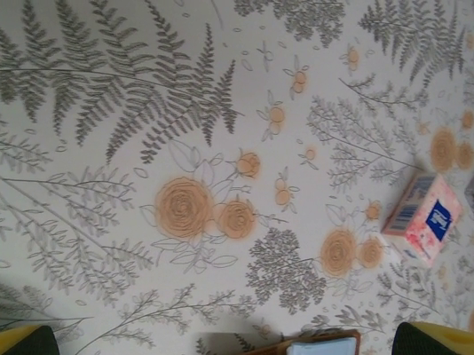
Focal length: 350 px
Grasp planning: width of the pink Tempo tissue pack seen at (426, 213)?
approx. 2.1in

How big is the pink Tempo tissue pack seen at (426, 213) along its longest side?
approx. 3.0in

